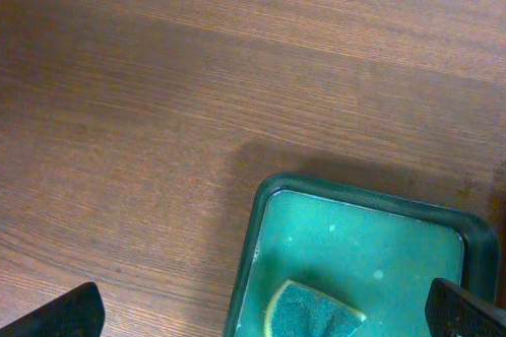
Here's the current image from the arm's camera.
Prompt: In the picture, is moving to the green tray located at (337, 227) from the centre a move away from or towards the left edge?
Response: away from

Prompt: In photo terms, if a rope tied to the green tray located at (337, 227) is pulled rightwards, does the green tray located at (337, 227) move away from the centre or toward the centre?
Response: away from the centre

